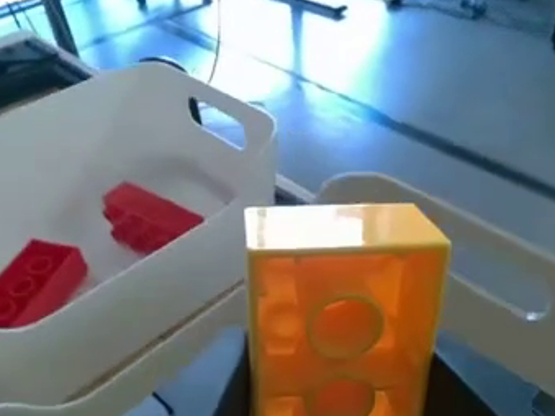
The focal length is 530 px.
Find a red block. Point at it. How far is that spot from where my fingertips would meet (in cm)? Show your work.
Where the fingertips would meet: at (331, 349), depth ≈ 10.9 cm
Red block: at (151, 221), depth ≈ 29.0 cm
Ahead = object depth - fingertip depth = 29.0 - 10.9 = 18.1 cm
Right of the fingertips ≈ -8.1 cm
Down from the fingertips ≈ -3.9 cm
Distance = sqrt(ahead^2 + right^2 + down^2) = sqrt(18.1^2 + (-8.1)^2 + (-3.9)^2) = 20.2 cm
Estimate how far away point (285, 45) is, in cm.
264.7
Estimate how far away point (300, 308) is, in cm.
8.3
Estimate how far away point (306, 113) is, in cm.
213.4
